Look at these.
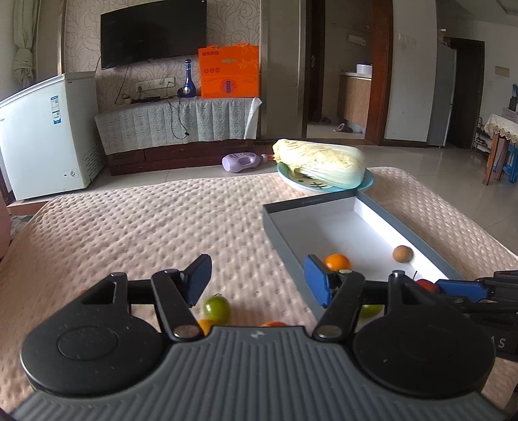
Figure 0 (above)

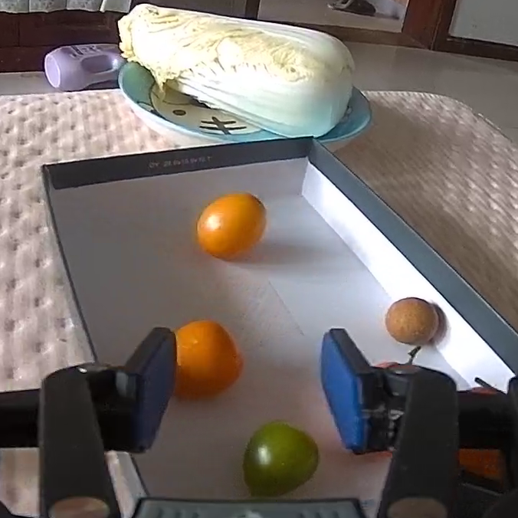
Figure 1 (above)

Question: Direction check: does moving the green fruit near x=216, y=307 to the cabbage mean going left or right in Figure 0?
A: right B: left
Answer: A

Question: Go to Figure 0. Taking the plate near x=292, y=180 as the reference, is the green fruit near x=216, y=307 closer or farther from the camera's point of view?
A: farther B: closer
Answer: B

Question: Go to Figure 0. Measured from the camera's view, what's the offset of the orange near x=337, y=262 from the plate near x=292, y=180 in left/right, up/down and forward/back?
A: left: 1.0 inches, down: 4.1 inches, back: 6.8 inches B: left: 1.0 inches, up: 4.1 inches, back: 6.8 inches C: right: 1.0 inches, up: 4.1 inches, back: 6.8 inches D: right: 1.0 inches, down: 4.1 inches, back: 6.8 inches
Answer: D

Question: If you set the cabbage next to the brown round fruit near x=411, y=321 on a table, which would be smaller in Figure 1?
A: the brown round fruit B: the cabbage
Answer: A

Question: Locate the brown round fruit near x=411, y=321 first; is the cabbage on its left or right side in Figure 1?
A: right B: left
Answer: B

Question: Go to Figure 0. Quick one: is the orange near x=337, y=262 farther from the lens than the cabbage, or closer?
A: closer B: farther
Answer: A

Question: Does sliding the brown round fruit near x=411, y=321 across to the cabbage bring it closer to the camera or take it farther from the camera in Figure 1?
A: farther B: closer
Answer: A

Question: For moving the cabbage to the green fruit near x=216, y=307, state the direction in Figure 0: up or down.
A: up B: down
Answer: B

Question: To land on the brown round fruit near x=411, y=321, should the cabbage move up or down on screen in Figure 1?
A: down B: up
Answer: A

